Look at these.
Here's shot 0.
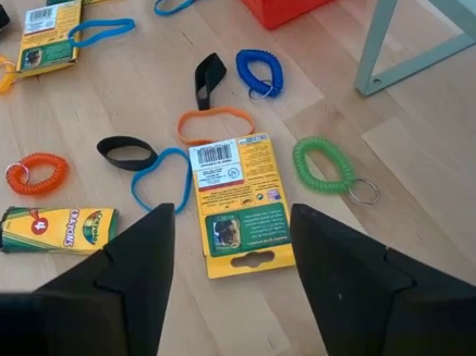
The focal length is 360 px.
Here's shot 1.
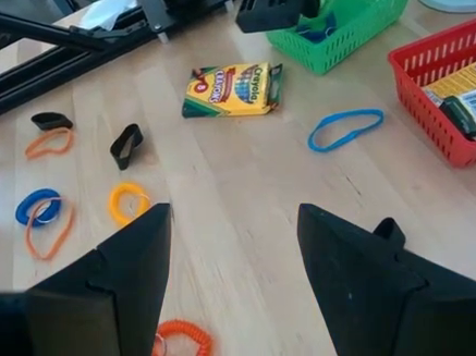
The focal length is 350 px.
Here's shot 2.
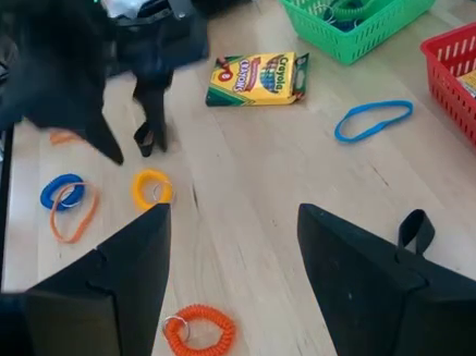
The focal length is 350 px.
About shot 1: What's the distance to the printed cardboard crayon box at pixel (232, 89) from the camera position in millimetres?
Approx. 410 millimetres
